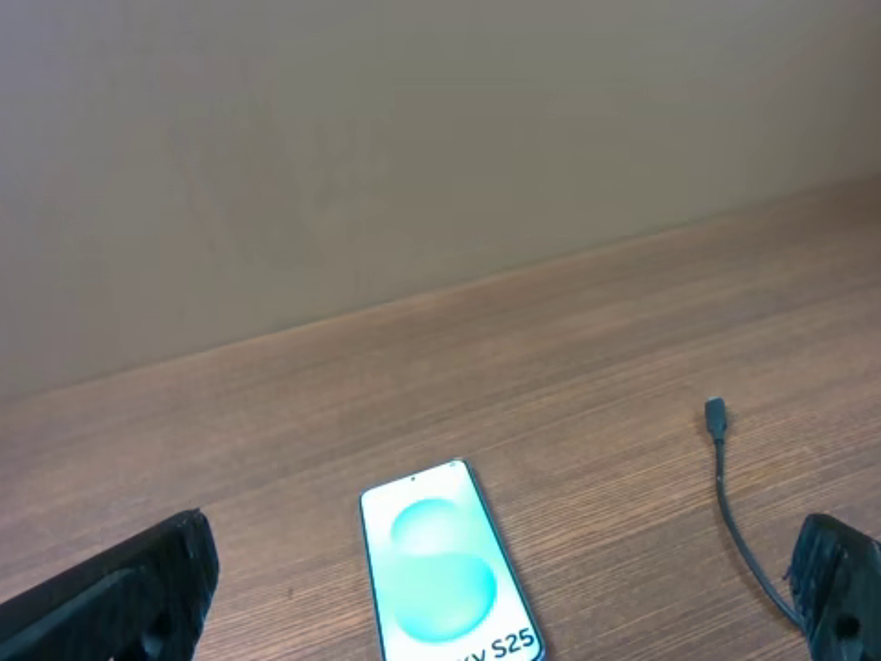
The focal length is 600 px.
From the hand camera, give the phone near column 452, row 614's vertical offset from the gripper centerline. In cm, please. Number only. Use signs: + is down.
+17.0
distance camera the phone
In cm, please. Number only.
28.0
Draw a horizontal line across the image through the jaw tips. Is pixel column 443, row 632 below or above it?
below
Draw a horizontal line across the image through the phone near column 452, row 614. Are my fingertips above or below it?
above
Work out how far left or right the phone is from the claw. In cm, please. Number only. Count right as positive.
-2.8
